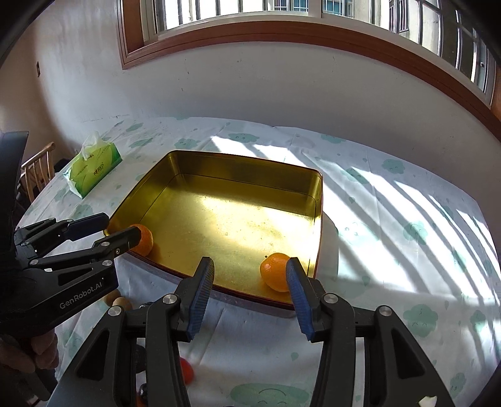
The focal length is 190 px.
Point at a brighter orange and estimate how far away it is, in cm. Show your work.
Position in the image: (274, 271)
Endpoints: (274, 252), (274, 290)
Size in the image = 290 - 252 = 38 px
Real size ≈ 3.7 cm
Depth = focal length · real size / size in the image = 190 · 3.7 / 38 = 18.5 cm
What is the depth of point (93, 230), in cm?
15.2
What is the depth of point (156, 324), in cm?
5.8
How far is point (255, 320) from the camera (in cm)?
16.8
